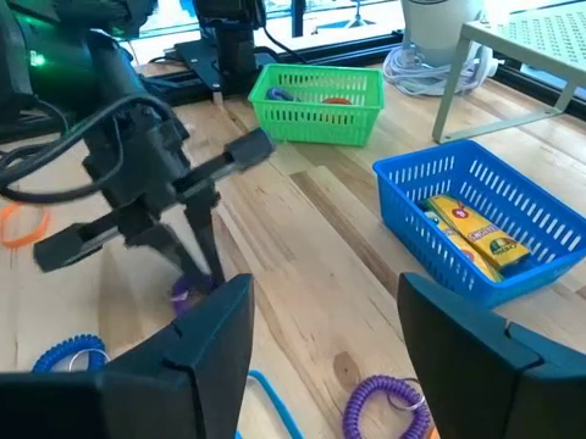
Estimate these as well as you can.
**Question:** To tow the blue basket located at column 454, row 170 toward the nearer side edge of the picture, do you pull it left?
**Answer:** No

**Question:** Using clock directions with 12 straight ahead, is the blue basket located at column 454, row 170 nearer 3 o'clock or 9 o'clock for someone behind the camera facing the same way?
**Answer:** 3 o'clock

